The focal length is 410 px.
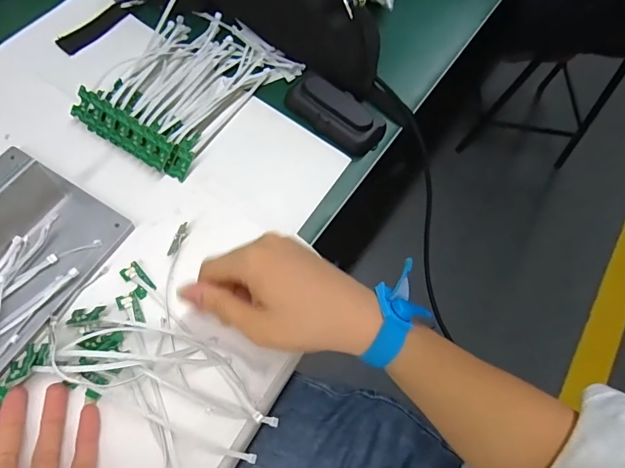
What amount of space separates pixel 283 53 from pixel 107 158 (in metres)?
0.224

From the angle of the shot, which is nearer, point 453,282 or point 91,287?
point 91,287

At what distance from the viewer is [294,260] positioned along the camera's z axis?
0.293m

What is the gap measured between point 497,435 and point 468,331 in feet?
4.093

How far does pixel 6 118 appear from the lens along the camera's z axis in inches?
14.79

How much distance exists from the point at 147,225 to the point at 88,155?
3.73 inches

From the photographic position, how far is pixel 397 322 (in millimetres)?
276

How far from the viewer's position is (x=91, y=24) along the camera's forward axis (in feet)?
1.429

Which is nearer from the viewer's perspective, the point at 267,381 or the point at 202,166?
the point at 267,381

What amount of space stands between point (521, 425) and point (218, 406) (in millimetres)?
236

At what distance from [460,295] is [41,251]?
1.427m

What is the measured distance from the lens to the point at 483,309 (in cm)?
146.7

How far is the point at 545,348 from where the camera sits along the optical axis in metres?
1.362

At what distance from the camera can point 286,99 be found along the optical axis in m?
0.440

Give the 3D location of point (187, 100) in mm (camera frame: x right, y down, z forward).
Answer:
(-128, -136, 409)

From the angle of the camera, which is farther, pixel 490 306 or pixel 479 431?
pixel 490 306

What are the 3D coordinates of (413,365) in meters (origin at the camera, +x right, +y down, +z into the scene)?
(0.078, 0.102, 0.325)

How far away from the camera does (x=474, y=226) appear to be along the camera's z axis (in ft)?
4.832

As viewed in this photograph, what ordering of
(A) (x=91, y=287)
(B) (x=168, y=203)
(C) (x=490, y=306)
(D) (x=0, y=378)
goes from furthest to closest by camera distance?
1. (C) (x=490, y=306)
2. (B) (x=168, y=203)
3. (A) (x=91, y=287)
4. (D) (x=0, y=378)

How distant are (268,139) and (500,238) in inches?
48.94

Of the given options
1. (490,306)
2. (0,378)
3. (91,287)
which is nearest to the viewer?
(0,378)

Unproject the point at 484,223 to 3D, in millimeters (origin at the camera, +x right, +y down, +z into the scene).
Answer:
(592, -38, 1462)

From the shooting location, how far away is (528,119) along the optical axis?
1.591m
